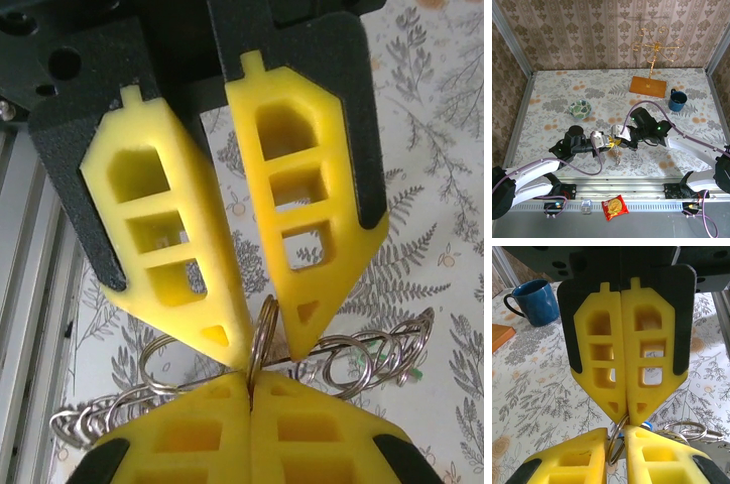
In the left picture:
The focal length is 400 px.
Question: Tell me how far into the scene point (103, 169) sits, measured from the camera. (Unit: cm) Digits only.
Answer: 7.7

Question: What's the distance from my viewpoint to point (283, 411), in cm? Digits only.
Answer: 7.1

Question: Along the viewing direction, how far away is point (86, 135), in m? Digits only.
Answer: 0.075

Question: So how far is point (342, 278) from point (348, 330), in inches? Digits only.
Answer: 6.7

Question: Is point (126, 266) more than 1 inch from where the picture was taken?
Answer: Yes.

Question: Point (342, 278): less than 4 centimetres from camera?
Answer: No.

